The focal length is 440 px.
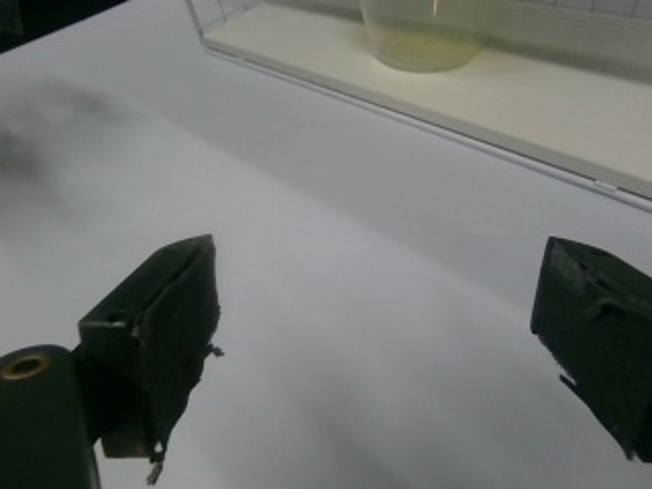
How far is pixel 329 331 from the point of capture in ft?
0.614

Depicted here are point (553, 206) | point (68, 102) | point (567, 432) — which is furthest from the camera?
point (68, 102)

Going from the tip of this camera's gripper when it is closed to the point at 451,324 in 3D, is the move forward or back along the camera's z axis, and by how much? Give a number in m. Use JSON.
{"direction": "forward", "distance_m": 0.068}

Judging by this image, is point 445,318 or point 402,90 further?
point 402,90

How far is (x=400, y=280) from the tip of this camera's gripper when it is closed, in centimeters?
9.0

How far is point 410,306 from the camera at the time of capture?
0.189 m

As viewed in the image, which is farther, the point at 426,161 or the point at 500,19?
the point at 500,19

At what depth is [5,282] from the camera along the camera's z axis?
23.6cm

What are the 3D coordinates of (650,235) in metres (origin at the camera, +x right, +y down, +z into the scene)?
(0.144, -0.004, 0.193)

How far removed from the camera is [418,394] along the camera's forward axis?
0.535 feet

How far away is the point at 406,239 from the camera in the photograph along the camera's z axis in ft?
0.703

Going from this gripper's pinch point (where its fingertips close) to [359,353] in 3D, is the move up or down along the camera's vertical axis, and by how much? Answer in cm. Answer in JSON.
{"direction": "down", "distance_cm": 3.5}

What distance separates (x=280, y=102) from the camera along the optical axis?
316 millimetres

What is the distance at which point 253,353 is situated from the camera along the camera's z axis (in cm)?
18.5

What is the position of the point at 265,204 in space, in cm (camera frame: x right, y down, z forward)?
(-3.3, -2.2, 24.6)

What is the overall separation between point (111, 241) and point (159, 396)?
0.198m

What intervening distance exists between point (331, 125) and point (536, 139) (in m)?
0.124

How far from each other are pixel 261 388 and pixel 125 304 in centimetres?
11.5

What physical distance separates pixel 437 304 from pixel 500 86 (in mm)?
151

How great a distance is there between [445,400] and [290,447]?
2.30 inches

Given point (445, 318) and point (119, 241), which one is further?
point (119, 241)

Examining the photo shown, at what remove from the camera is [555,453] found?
0.143 metres

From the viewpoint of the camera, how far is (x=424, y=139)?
10.37 inches

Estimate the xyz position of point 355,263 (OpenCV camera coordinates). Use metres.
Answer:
(0.014, 0.009, 0.209)

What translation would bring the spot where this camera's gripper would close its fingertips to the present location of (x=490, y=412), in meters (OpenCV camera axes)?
(0.048, 0.051, 0.043)

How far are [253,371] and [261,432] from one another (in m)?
0.025

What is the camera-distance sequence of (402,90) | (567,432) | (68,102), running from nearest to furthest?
(567,432) < (402,90) < (68,102)
